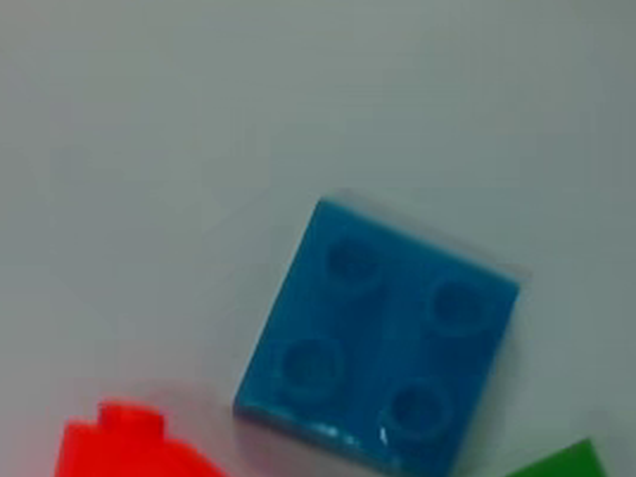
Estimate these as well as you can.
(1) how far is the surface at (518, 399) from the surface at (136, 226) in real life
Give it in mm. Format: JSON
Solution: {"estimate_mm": 61}
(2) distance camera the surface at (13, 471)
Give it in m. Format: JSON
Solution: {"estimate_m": 0.199}
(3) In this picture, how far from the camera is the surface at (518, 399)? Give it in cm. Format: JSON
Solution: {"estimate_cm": 20.7}
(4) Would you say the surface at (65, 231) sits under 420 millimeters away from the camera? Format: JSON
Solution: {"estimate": true}
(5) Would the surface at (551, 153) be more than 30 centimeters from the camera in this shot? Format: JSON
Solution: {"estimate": false}
